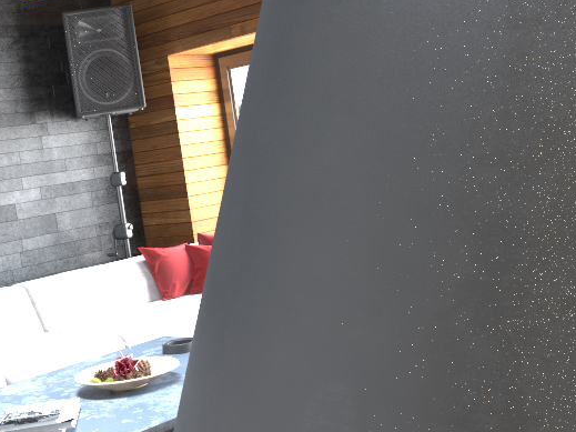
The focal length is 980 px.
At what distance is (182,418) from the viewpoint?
79 cm

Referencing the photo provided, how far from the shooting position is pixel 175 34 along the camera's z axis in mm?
6590

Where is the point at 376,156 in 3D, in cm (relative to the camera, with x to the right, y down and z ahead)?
(5, -3, 58)

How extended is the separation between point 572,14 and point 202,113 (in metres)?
6.46

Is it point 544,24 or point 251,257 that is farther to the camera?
point 251,257

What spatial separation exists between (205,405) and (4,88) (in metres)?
5.87

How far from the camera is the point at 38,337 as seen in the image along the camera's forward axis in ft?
16.4

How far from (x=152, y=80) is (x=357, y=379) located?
641 centimetres

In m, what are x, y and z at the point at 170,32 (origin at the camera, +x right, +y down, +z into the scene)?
(-0.80, -1.25, 6.62)

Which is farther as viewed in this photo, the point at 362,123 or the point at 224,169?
the point at 224,169

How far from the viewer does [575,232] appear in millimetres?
480

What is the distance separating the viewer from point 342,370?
57 centimetres

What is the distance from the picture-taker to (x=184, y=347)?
4132 mm

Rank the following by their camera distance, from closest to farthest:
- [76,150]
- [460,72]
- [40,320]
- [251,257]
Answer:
[460,72] < [251,257] < [40,320] < [76,150]

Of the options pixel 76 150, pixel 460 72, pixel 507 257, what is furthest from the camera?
pixel 76 150

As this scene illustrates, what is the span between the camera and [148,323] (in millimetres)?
4967

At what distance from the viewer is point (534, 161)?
501mm

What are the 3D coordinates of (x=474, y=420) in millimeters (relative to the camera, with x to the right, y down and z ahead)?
(90, 99, 494)

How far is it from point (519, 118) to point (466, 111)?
0.11 ft

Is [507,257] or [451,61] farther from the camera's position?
[451,61]

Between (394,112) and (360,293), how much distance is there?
0.11 metres

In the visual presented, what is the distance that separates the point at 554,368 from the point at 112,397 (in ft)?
10.4

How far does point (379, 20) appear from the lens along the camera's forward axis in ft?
1.97
